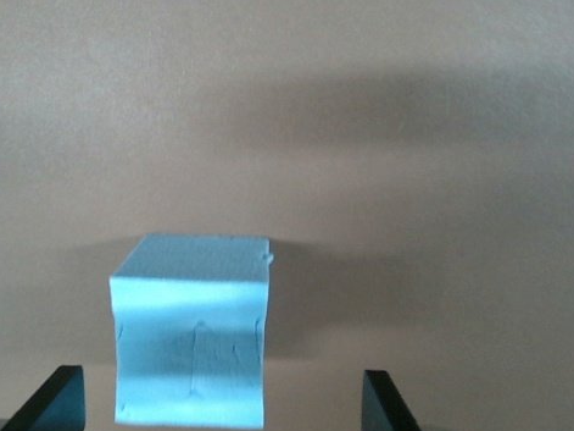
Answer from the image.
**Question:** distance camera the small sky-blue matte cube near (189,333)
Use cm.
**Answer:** 16.9 centimetres

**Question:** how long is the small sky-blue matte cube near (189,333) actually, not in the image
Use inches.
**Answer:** 3.1 inches

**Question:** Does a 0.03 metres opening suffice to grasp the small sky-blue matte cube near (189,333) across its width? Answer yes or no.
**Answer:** no

